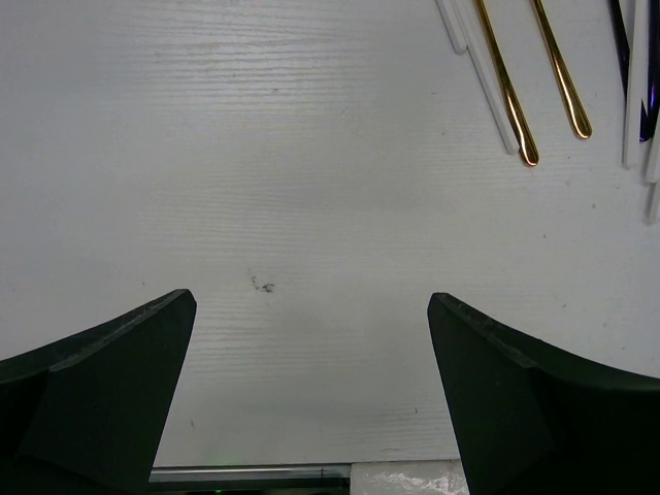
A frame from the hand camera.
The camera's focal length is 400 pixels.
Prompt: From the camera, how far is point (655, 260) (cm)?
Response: Maybe 28.4 centimetres.

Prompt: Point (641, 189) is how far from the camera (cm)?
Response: Depth: 27.6 centimetres.

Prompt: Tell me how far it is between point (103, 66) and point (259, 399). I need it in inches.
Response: 9.6 inches or so.

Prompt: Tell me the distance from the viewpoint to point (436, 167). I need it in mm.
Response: Somewhere near 268 millimetres.

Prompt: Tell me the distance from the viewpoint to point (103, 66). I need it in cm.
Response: I'd say 25.0 centimetres.

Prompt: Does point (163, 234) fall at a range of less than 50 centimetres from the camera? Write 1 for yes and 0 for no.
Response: 1

